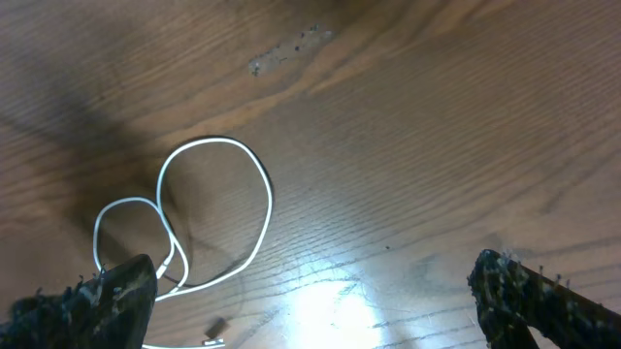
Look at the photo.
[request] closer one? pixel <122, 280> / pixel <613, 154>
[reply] Between pixel <122, 280> and pixel <613, 154>, the one more in the foreground is pixel <122, 280>.
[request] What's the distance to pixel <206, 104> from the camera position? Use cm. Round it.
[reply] The estimated depth of pixel <206, 104> from the camera is 30 cm.
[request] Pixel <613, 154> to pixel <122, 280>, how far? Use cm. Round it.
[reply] Measured point to point, pixel <613, 154> and pixel <122, 280> are 36 cm apart.
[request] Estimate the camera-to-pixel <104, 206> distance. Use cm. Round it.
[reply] Pixel <104, 206> is at a depth of 33 cm.
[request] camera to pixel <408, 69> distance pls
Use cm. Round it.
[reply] From the viewpoint of this photo, pixel <408, 69> is 28 cm away.
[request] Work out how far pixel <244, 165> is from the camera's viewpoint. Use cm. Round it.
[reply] From the lens, pixel <244, 165> is about 31 cm away.
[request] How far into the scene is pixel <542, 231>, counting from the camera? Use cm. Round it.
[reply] Pixel <542, 231> lies at roughly 28 cm from the camera.
